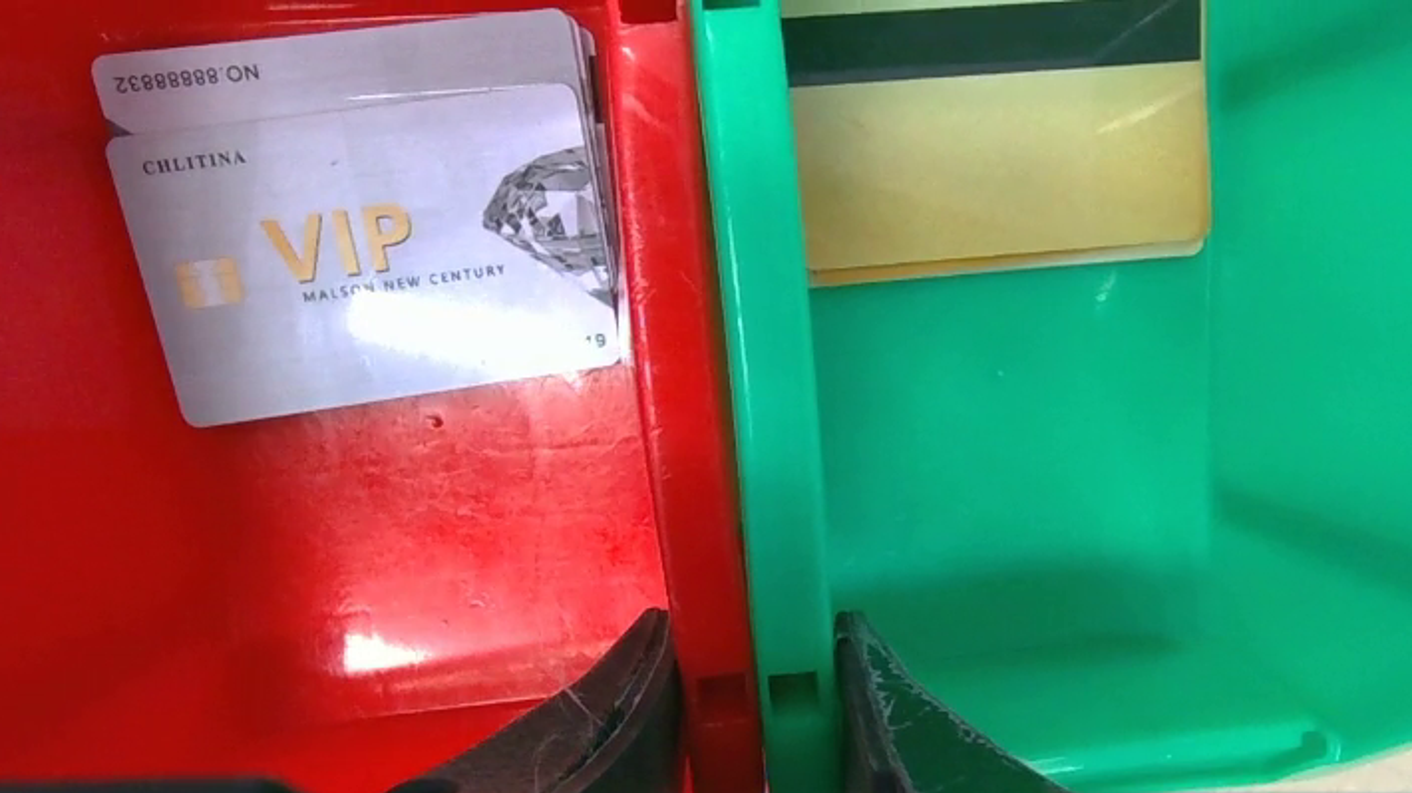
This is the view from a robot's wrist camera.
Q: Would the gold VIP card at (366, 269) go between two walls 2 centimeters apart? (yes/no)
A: no
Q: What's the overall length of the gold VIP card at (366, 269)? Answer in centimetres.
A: 8.9
